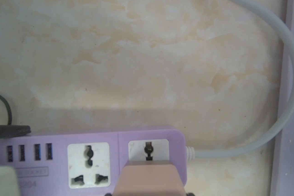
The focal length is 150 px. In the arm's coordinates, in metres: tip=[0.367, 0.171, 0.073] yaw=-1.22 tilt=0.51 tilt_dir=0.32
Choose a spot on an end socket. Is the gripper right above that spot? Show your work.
End socket: at (148, 149)
Where the gripper would land: (150, 190)
Gap right in the image ≈ 0.000 m
Gap up in the image ≈ 0.018 m
Image right, in the arm's axes = (cos(yaw), sin(yaw)) = (cos(-1.22), sin(-1.22)) = (0.344, -0.939)
Image up, in the arm's axes = (-sin(yaw), cos(yaw)) = (0.939, 0.344)
Move = gap right × image right + gap up × image up = 0.000 × (0.344, -0.939) + 0.018 × (0.939, 0.344) = (0.017, 0.006) m
Goal = tip + move = (0.367, 0.171) + (0.017, 0.006) = (0.384, 0.177) m
Length of the move = √(0.017² + 0.006²) = 0.018 m
Lined up (within 0.02 m)? 0.018 < 0.02, so yes
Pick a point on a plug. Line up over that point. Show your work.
Plug: at (148, 183)
Where the gripper would land: (150, 190)
Gap right in the image ≈ -0.001 m
Gap up in the image ≈ 0.010 m
Image right, in the arm's axes = (cos(yaw), sin(yaw)) = (cos(-1.22), sin(-1.22)) = (0.344, -0.939)
Image up, in the arm's axes = (-sin(yaw), cos(yaw)) = (0.939, 0.344)
Move = gap right × image right + gap up × image up = -0.001 × (0.344, -0.939) + 0.010 × (0.939, 0.344) = (0.009, 0.004) m
Goal = tip + move = (0.367, 0.171) + (0.009, 0.004) = (0.376, 0.175) m
Length of the move = √(0.009² + 0.004²) = 0.010 m
Already lined up (within 0.02 m)? 0.010 < 0.02, so yes
